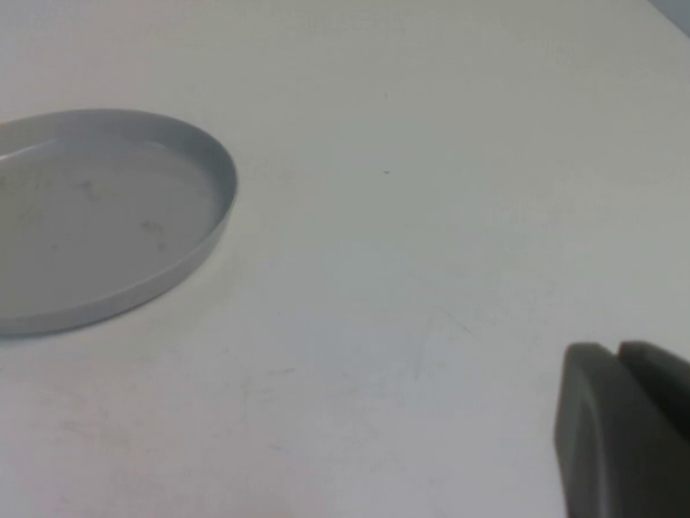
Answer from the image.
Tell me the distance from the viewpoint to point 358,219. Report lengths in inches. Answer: about 15.8 inches
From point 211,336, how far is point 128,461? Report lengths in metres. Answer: about 0.071 metres
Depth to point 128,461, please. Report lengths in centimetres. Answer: about 27.0 centimetres
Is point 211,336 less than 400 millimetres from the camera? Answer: yep
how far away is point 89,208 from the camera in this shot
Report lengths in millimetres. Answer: about 403 millimetres
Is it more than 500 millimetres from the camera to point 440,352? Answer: nope
